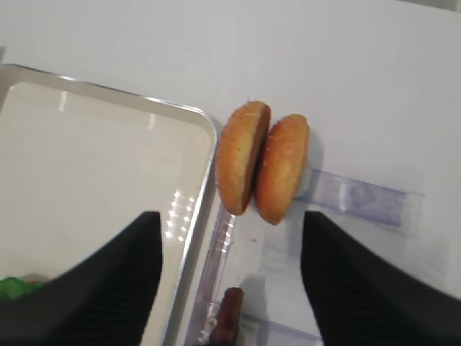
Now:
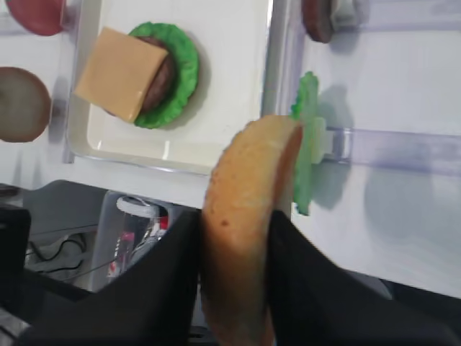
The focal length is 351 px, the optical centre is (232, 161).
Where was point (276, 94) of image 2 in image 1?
out of view
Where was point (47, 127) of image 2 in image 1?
out of view
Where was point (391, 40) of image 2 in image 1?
out of view
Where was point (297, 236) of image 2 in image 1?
on the gripper
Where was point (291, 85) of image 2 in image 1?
out of view
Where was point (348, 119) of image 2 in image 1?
out of view
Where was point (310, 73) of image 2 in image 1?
out of view
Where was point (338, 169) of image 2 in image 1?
out of view
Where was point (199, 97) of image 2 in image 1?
out of view
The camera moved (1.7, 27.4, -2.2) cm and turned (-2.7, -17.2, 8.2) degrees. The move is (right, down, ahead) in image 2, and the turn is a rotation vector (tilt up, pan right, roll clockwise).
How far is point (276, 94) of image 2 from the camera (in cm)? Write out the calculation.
Match in image 1: out of view, so can't triangulate
Depth ≈ 36.5 cm
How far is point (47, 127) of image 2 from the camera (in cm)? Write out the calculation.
Match in image 1: out of view, so can't triangulate
Depth ≈ 49.8 cm
